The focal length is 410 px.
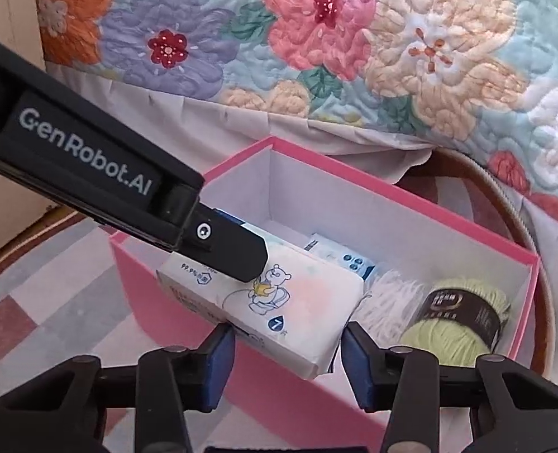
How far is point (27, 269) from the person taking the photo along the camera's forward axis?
402mm

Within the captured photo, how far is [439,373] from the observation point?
0.086 m

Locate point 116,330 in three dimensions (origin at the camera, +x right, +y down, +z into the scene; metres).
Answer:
(-0.152, 0.096, 0.357)

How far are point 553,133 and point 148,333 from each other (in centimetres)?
38.0

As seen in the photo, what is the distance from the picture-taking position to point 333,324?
13.0 centimetres

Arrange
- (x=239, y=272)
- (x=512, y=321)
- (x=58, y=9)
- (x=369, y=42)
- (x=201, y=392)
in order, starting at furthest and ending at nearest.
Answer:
1. (x=58, y=9)
2. (x=369, y=42)
3. (x=512, y=321)
4. (x=239, y=272)
5. (x=201, y=392)

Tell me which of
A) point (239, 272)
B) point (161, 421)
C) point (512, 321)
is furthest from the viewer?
point (512, 321)

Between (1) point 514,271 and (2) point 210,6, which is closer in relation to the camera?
(1) point 514,271

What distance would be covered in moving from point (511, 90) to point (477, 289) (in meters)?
0.166

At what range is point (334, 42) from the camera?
39.8 centimetres

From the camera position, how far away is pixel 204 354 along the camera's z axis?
0.098 meters

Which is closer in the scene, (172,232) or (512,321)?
(172,232)

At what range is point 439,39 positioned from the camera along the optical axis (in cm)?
28.7

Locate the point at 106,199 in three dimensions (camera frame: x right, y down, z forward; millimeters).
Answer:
(-36, -6, 82)

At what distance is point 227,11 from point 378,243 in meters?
0.297

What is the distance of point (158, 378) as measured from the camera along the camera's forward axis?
7.9 cm

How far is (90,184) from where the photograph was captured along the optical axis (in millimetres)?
79

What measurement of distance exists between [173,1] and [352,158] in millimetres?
269

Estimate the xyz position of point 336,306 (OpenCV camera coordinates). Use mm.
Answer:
(19, 26, 133)

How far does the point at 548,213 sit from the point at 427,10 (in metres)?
0.195

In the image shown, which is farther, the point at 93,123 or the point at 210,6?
the point at 210,6

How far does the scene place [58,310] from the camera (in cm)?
36.5

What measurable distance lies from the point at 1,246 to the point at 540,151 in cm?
56.9
